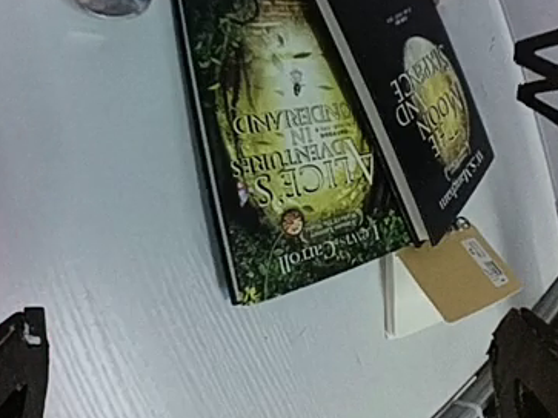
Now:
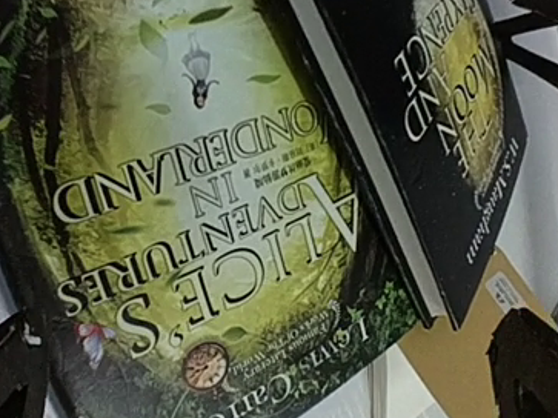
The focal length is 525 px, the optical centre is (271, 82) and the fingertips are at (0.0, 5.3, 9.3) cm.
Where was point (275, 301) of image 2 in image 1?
[328, 198]
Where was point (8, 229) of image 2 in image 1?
[213, 131]
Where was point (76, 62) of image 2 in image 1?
[246, 66]
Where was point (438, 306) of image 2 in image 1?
[422, 231]
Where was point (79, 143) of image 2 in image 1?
[246, 100]
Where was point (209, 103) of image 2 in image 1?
[301, 94]
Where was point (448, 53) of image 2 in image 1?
[425, 87]
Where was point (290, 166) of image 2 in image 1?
[338, 131]
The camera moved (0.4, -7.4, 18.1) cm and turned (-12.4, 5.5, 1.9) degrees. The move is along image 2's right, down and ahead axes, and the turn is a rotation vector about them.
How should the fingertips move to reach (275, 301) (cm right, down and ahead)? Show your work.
Match in image 1: (328, 198)
Lens distortion: large, but it mostly cancels out here
With the camera's turn undone = (328, 198) rotated by (12.4, -5.5, -1.9) degrees = (278, 81)
Parallax in y = 81 - 301 = -220 px
Pixels from centre = 81 - 82 = -1 px
Depth = (focal length * move down - pixels from centre * move ahead) / parallax = (525 * (-7.4) - (-1) * 18.1) / (-220) = (-3885 - (-18.1)) / (-220) = -3866.9 / (-220) = 17.6 cm
Right of the camera ≈ 0.2 cm
Down from the camera ≈ 7.8 cm
Offset = (right, down, depth) - fingertips = (0.2, 7.8, 17.6) - (0.0, 5.3, 9.3) = (0.2, 2.5, 8.3) cm
Would closing now pinch that exact spot? no
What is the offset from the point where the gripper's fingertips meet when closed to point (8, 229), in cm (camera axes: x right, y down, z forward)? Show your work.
Match in image 1: (213, 131)
Lens distortion: too large to triangulate
Estimated depth ≈ 12.1 cm
Right of the camera ≈ -6.8 cm
Down from the camera ≈ 3.8 cm
Offset = (right, down, depth) - fingertips = (-6.8, 3.8, 12.1) - (0.0, 5.3, 9.3) = (-6.8, -1.5, 2.8) cm
Would closing now pinch that exact spot? no
